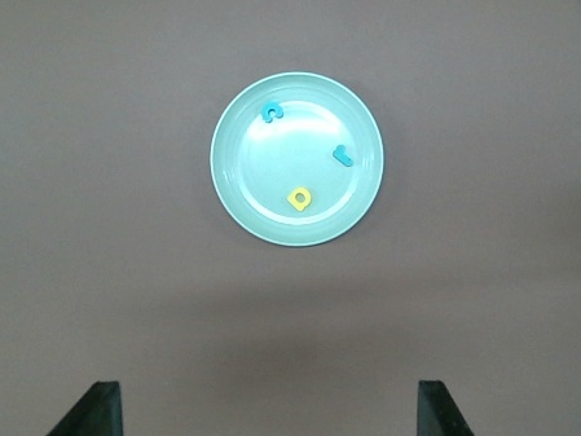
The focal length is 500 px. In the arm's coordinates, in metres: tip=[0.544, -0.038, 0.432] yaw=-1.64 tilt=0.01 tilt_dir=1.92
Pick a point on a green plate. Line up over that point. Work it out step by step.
Green plate: at (241, 197)
Where the gripper would land: (298, 221)
Error right in the picture: about -0.066 m
Error up in the picture: about 0.029 m
Picture right, in the arm's axes = (cos(yaw), sin(yaw)) = (cos(-1.64), sin(-1.64)) = (-0.069, -0.998)
Picture up, in the arm's axes = (-sin(yaw), cos(yaw)) = (0.998, -0.069)
Move = error right * picture right + error up * picture up = -0.066 * (-0.069, -0.998) + 0.029 * (0.998, -0.069) = (0.033, 0.064) m
Target = tip + move = (0.544, -0.038) + (0.033, 0.064) = (0.577, 0.026) m
Length of the move = sqrt(0.033^2 + 0.064^2) = 0.072 m
Already lined up (within 0.02 m)? 0.072 >= 0.02, so no
